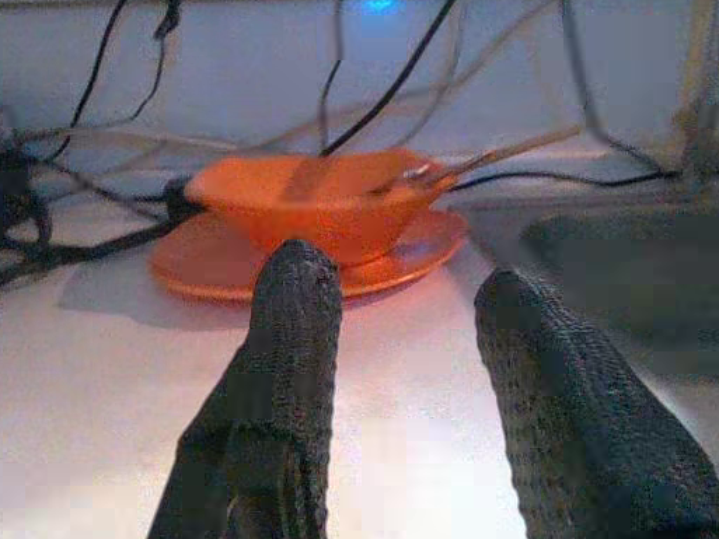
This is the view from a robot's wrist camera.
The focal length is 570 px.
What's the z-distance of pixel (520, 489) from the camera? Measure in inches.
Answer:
3.2
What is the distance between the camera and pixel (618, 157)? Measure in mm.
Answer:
591
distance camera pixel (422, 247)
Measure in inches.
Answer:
16.0
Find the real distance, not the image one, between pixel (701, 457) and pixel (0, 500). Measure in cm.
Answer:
22.3
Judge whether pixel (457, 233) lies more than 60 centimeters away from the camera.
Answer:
No.
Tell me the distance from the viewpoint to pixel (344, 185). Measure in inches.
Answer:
18.5
